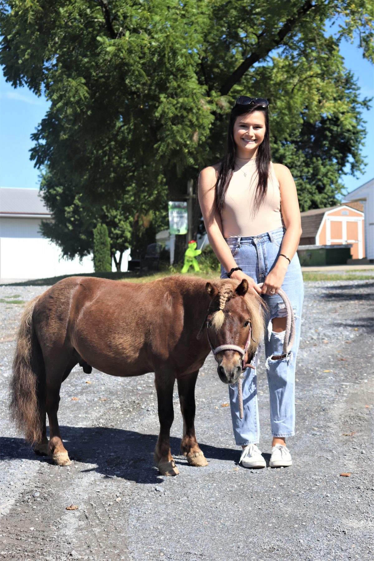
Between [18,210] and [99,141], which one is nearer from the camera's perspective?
[99,141]

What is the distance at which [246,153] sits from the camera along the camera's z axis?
3.90m

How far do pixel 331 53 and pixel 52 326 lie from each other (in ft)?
65.1

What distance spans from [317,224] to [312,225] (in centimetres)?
70

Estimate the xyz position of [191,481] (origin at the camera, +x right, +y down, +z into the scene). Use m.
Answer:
(0.03, 1.32, 3.57)

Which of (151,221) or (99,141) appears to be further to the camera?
(151,221)

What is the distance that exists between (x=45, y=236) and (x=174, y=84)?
2559 cm

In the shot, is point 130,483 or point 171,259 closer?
point 130,483

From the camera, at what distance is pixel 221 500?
3.24 meters

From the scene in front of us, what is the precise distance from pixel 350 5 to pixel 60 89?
1066 cm

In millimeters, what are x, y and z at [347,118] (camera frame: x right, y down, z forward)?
(7701, -7776, 26109)

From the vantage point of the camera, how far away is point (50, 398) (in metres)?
4.13

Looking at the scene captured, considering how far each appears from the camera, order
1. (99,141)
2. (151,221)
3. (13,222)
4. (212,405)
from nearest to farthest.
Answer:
(212,405) < (99,141) < (151,221) < (13,222)

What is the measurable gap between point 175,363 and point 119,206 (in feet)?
72.0

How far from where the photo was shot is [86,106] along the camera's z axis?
17.1 m

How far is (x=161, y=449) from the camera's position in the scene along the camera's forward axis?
12.2 feet

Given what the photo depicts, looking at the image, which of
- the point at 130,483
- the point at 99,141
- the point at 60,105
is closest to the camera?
the point at 130,483

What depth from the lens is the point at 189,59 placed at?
16328 millimetres

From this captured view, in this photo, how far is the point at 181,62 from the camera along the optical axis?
52.7 ft

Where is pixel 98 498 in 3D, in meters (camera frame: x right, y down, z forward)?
(-0.54, 1.33, 3.32)

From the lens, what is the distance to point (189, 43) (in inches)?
640

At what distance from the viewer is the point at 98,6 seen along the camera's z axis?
17.1 metres

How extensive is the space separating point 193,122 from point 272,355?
13.2 metres
